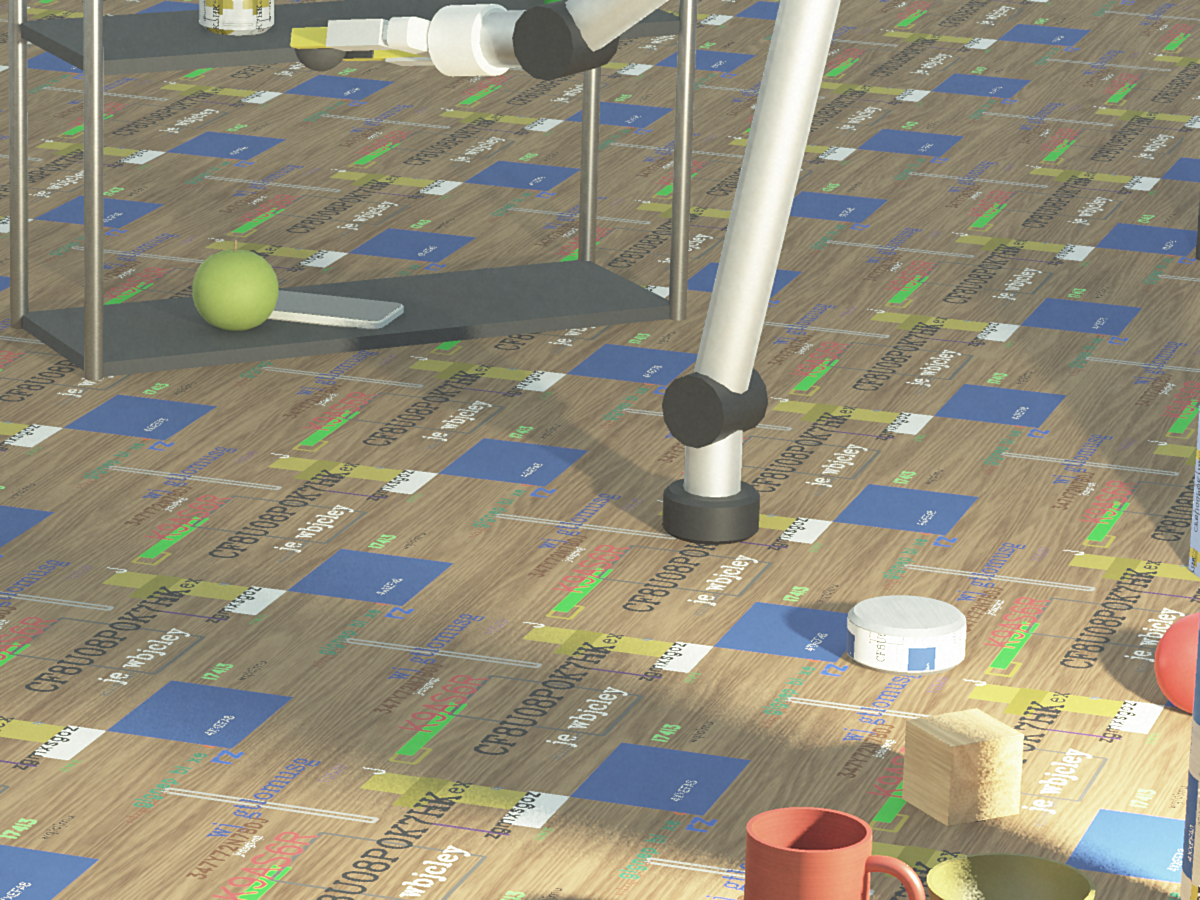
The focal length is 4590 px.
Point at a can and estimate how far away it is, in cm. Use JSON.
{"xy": [906, 635], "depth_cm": 325.7}
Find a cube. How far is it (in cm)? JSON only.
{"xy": [962, 767], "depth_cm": 297.6}
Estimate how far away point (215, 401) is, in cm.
390.3
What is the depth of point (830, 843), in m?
2.776
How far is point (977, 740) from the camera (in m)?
2.979
